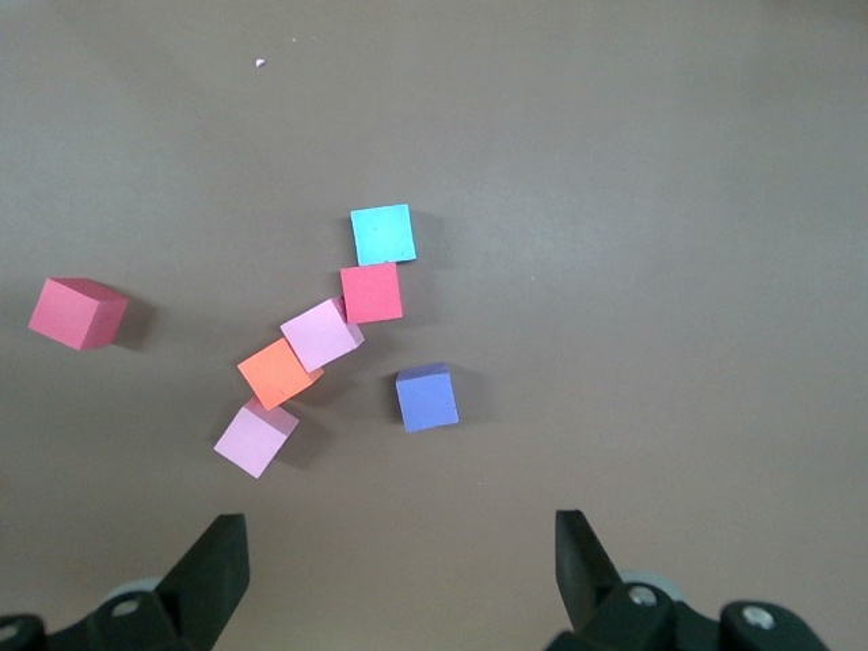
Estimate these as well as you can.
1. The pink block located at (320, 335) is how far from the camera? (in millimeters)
566 mm
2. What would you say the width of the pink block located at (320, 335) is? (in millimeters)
65 mm
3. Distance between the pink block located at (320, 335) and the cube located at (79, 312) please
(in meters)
0.258 m
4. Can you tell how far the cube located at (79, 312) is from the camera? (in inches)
21.9 in
